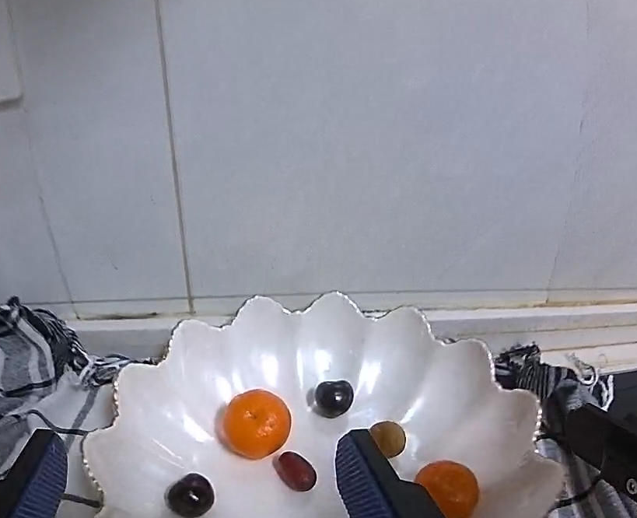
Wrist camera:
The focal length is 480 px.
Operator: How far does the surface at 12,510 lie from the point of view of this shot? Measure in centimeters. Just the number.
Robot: 6.8
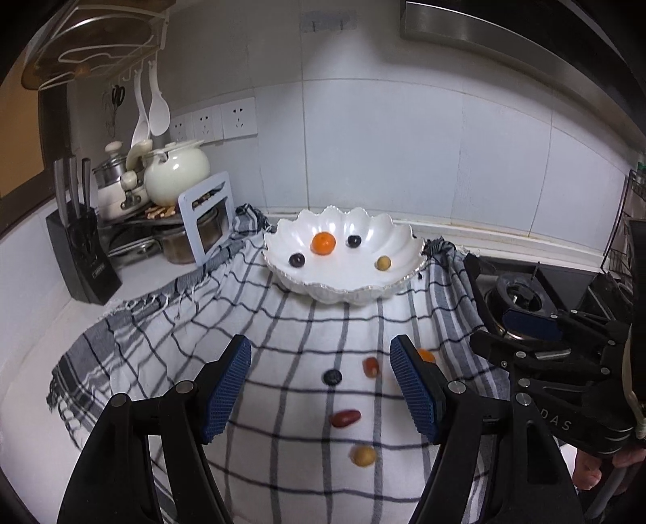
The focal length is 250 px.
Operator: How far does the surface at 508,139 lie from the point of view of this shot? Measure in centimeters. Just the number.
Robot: 36.8
